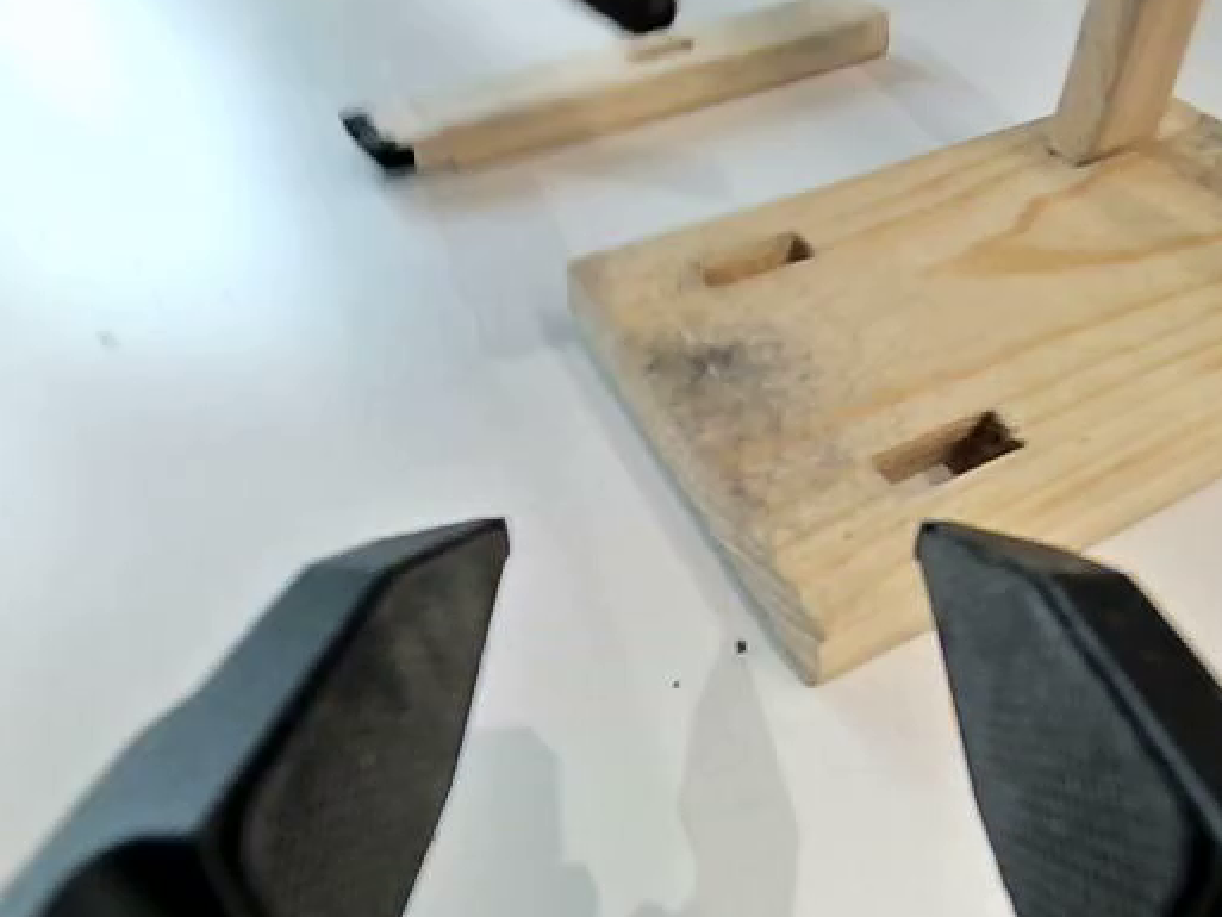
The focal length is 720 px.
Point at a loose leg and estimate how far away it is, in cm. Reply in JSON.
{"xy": [632, 84], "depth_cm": 29.5}
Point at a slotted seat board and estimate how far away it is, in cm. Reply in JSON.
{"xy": [1037, 360], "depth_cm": 18.3}
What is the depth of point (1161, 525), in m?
0.183
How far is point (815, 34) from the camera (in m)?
0.317
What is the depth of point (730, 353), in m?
0.186
